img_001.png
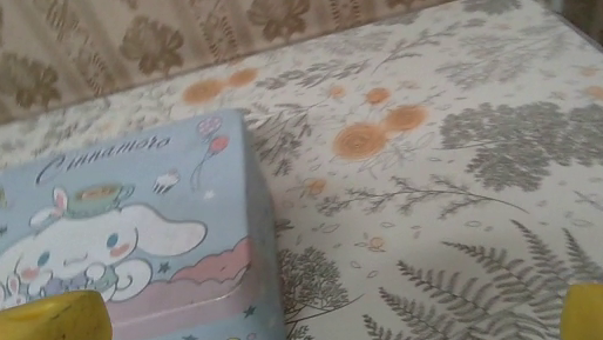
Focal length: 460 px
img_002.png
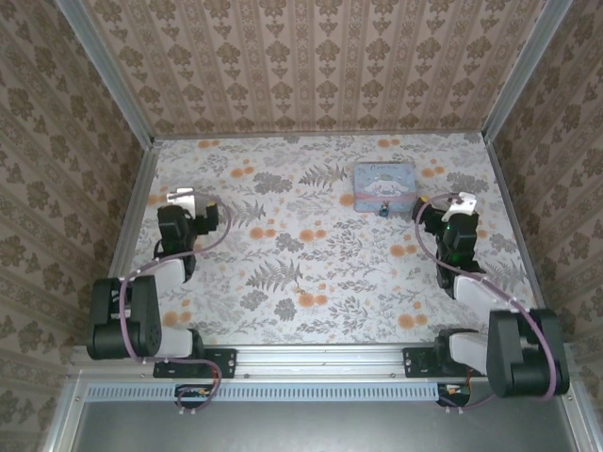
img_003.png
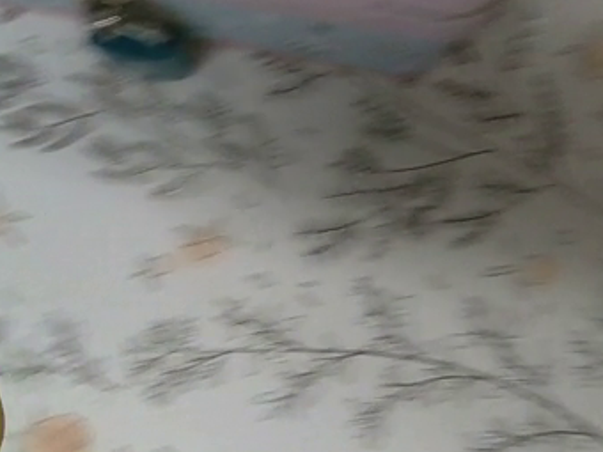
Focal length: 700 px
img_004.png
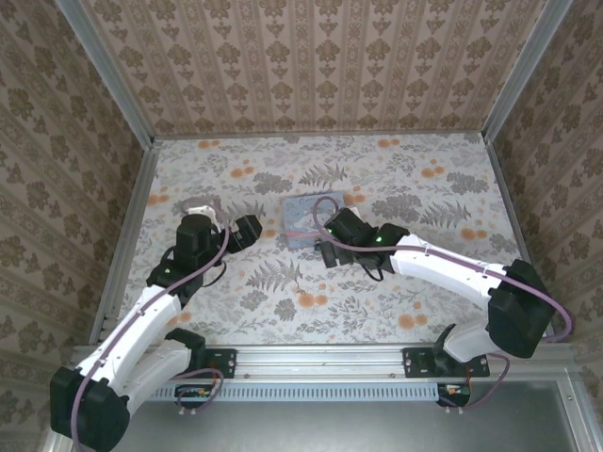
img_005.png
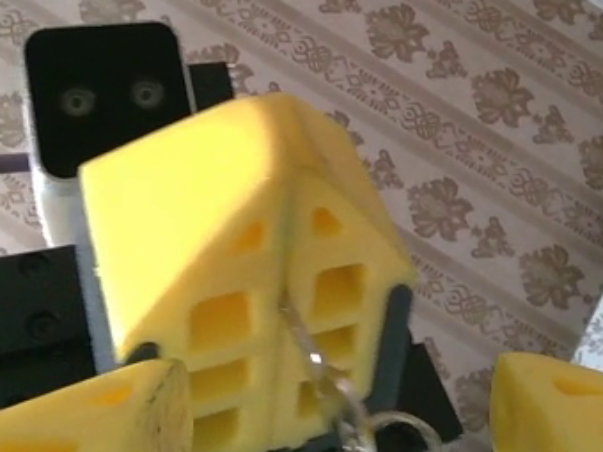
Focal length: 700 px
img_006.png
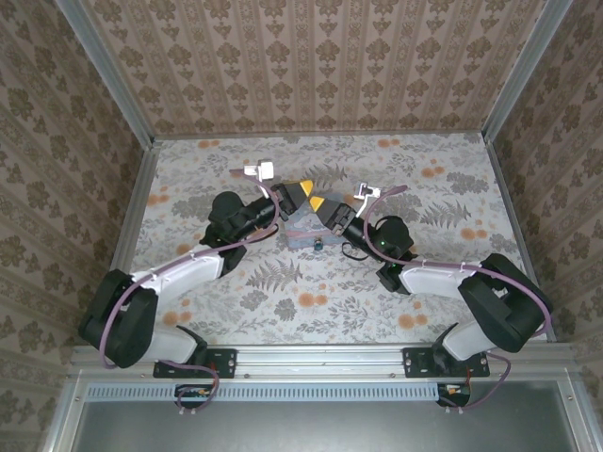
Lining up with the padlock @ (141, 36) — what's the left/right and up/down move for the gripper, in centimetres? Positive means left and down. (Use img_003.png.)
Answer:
+4.9, -1.8
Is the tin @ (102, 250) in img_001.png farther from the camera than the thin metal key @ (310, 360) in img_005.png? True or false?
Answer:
True
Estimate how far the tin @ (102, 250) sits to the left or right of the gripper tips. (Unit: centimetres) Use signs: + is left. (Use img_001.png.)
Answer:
+10.8
